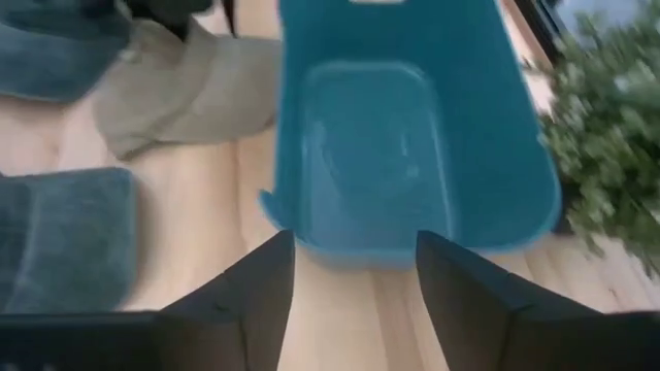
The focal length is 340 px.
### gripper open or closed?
open

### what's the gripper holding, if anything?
nothing

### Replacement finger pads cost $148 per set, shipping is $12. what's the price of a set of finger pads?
$148

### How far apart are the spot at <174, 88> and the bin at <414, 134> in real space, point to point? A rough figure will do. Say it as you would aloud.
twenty-six centimetres

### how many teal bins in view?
one

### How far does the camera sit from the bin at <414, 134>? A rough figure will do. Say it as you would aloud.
thirty-six centimetres

